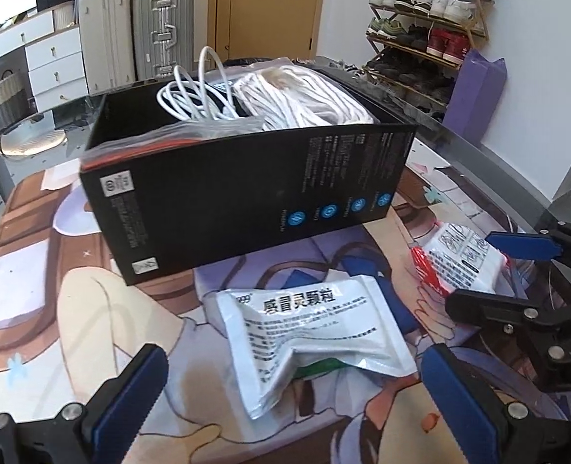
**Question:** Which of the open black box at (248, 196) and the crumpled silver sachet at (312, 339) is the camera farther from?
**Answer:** Probably the open black box.

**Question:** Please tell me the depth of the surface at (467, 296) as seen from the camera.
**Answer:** The depth is 13 cm.

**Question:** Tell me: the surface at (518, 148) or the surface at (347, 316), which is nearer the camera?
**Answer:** The surface at (347, 316) is closer to the camera.

